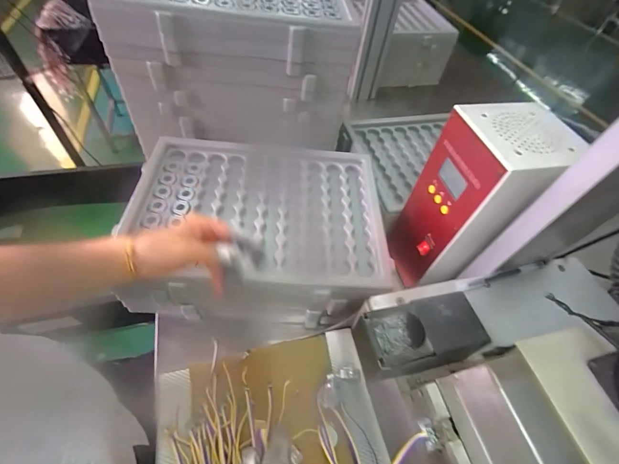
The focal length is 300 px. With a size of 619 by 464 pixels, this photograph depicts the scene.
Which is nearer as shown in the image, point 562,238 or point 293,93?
point 562,238

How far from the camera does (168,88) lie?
0.527m

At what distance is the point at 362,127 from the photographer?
0.744 meters

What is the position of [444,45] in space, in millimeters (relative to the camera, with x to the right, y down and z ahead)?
(445, -616, 1001)

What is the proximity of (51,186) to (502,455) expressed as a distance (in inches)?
43.86

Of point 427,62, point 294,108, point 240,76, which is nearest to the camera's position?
point 240,76

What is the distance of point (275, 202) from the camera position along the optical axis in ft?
1.666

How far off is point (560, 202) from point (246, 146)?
0.467m

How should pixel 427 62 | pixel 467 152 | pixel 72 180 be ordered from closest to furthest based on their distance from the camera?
pixel 467 152
pixel 72 180
pixel 427 62

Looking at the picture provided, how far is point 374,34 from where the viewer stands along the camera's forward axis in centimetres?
90.6

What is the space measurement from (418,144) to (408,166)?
3.65 inches

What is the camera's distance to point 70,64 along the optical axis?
1561mm

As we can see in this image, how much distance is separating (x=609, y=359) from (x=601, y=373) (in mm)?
15

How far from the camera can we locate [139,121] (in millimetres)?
576

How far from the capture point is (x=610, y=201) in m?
0.337

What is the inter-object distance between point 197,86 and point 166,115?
0.293 ft

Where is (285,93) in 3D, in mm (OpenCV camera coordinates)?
(-45, -255, 557)

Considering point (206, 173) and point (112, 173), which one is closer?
point (206, 173)

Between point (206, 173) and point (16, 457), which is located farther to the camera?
point (206, 173)

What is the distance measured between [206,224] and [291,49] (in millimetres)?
341

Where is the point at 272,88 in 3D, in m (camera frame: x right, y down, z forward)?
(-0.068, -0.258, 0.547)

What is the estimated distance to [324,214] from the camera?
0.508m

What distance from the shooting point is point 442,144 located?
40.9 cm
